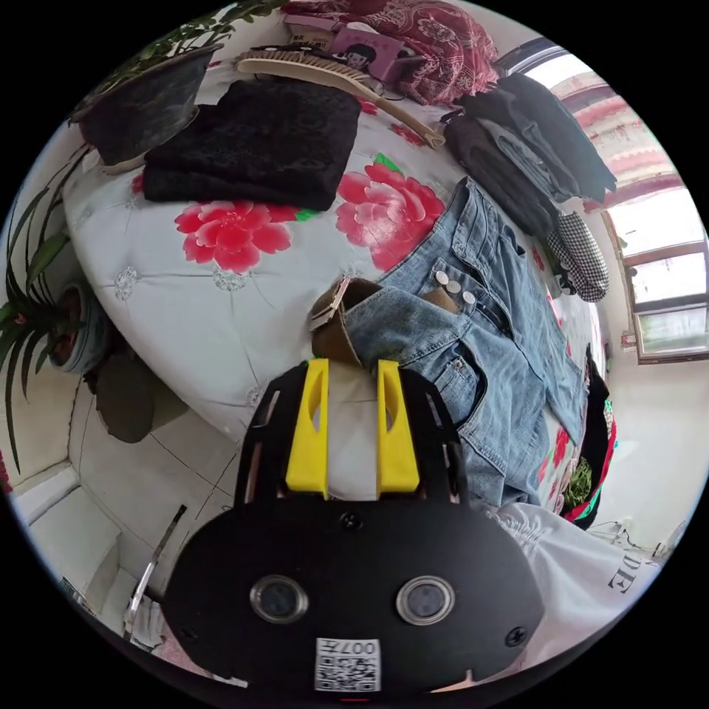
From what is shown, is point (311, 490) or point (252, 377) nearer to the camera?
point (311, 490)

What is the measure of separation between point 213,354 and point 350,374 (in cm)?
11.9

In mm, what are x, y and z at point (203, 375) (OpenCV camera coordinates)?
(-123, 12, 142)

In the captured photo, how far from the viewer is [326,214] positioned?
0.627ft

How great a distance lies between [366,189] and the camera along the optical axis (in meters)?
0.211

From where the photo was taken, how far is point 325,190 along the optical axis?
16.7 cm

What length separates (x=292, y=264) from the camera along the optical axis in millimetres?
175

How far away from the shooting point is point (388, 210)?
0.219 m

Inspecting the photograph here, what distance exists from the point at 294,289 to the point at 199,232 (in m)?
0.114

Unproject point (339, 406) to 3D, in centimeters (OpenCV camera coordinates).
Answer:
(-1.4, 4.0, 17.9)

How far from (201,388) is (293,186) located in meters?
0.208

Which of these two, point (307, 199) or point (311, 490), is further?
point (307, 199)

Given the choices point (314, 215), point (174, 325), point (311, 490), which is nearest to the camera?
point (311, 490)

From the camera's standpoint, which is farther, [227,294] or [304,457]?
[227,294]

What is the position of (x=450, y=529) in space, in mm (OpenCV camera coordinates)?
(26, 47, 43)

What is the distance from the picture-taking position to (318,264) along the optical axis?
7.29 inches

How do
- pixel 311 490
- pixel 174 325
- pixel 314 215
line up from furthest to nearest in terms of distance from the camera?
pixel 314 215 → pixel 174 325 → pixel 311 490

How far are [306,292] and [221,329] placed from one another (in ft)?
0.262

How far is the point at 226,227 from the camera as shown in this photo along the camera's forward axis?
0.151m

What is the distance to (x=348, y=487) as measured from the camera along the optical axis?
18.3cm

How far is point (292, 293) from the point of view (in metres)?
0.173

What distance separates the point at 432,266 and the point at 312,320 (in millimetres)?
167

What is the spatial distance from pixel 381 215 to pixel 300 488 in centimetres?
27.2
